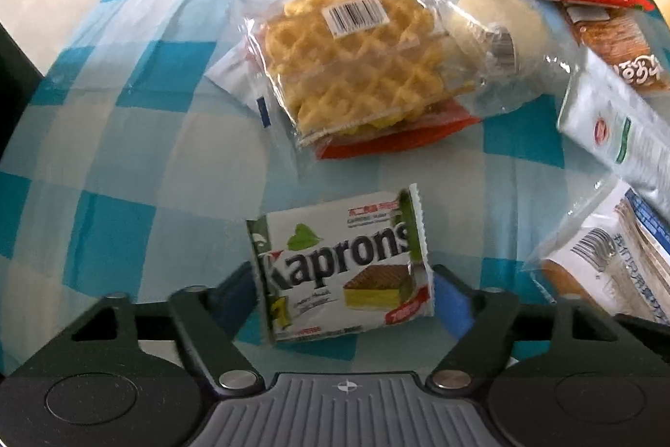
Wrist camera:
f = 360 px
### Set the gripper width for the green-and-white wafer packet: how wide is it in m?
0.069 metres wide.

### Roughly how far is the green-and-white wafer packet at pixel (342, 273) from the waffle pack at pixel (352, 59) in the actual scene in m?
The distance is about 0.087 metres.

